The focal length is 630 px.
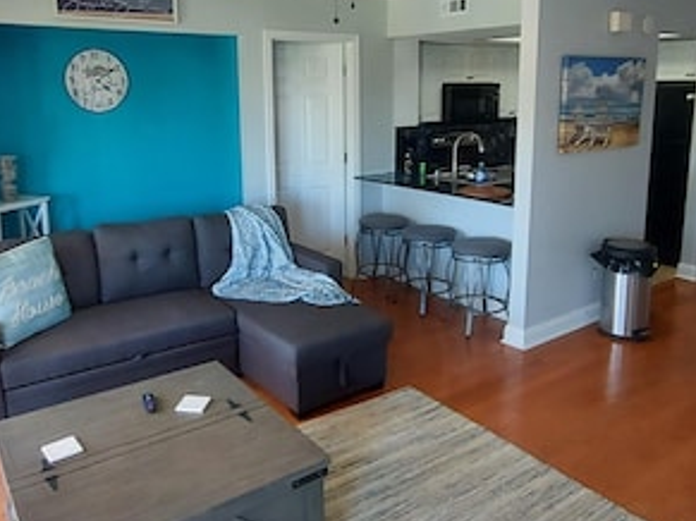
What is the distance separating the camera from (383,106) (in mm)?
5280

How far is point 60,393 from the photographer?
312cm

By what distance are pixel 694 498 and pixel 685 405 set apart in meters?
0.83

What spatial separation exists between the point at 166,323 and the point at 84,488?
56.2 inches

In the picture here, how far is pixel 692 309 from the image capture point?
4804 millimetres

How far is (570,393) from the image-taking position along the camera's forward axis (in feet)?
11.7

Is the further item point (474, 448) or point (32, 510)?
point (474, 448)

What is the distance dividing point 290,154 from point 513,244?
1933 mm

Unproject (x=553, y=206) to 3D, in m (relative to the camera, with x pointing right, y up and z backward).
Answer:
(1.29, 0.35, -3.98)

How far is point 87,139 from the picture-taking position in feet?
13.3

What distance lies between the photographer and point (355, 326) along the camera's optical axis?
340 centimetres

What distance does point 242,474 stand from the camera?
6.93ft

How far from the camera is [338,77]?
5.01 m

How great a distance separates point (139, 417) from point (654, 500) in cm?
208

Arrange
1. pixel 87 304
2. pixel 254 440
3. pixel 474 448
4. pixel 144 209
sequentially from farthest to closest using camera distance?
pixel 144 209 → pixel 87 304 → pixel 474 448 → pixel 254 440

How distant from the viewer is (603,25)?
3.87 meters

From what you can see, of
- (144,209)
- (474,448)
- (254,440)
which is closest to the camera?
(254,440)

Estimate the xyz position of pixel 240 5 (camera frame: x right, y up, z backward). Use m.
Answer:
(-0.76, 1.79, -4.27)

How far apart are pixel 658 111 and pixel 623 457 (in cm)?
369

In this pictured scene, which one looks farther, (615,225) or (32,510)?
(615,225)

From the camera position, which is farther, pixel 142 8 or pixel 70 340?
pixel 142 8

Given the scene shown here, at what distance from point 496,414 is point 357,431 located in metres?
0.73

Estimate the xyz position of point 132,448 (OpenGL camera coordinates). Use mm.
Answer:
(-741, -634, -2234)
